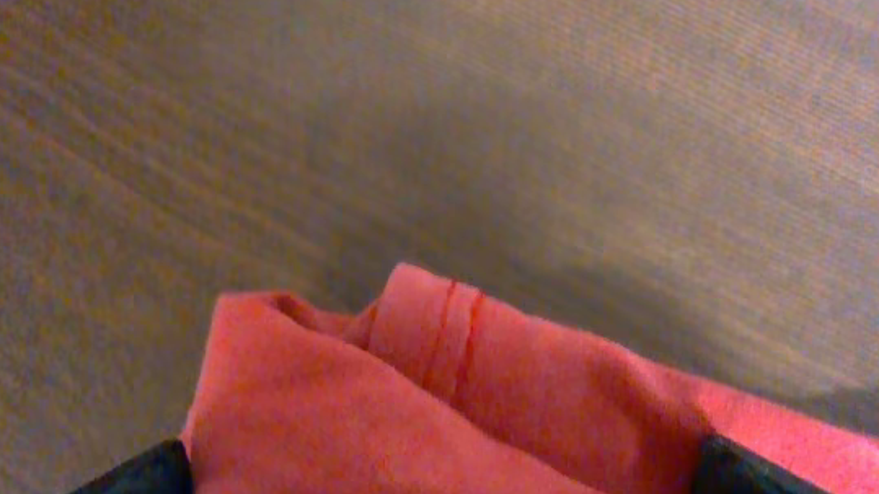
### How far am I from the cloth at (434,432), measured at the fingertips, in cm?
0.6 cm

